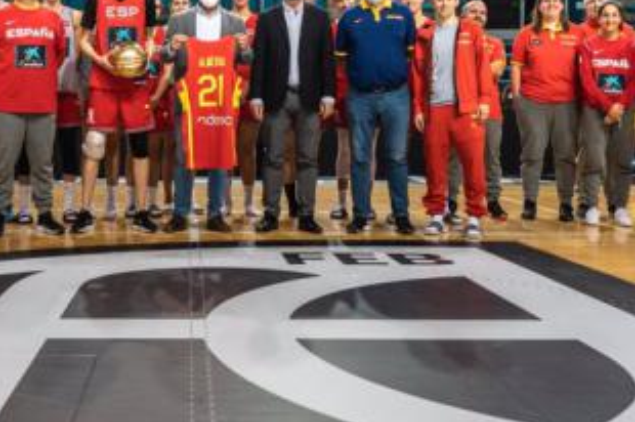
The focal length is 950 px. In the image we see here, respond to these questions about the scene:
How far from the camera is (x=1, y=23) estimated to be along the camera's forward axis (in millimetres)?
5306

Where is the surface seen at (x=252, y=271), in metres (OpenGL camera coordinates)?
(-0.30, -0.27, -4.34)

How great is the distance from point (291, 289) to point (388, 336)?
2.68ft

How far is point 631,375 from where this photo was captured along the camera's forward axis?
2857 millimetres

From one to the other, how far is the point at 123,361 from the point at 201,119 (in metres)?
3.01

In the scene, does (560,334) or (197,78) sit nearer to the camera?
(560,334)

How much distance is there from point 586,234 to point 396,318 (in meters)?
3.13

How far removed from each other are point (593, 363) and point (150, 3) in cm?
377

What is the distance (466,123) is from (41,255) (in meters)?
2.77

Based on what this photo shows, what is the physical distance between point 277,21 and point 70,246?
1.85 metres

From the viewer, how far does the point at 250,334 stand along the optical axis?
10.4 feet

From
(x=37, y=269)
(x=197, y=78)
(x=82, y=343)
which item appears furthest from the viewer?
(x=197, y=78)

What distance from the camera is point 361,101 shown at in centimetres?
597

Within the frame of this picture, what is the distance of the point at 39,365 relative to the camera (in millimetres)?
2712

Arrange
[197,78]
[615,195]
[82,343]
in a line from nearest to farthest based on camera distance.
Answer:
1. [82,343]
2. [197,78]
3. [615,195]

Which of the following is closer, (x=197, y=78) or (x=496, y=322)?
(x=496, y=322)

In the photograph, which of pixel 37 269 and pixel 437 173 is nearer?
pixel 37 269

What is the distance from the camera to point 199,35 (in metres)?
5.64

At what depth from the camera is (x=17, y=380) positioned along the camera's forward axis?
256 cm

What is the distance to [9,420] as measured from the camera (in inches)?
87.5

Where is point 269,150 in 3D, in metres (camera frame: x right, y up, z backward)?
(-0.30, 0.37, -5.83)

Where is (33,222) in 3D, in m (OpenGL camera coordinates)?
(-1.88, -0.08, -6.14)

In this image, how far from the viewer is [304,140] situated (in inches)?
230
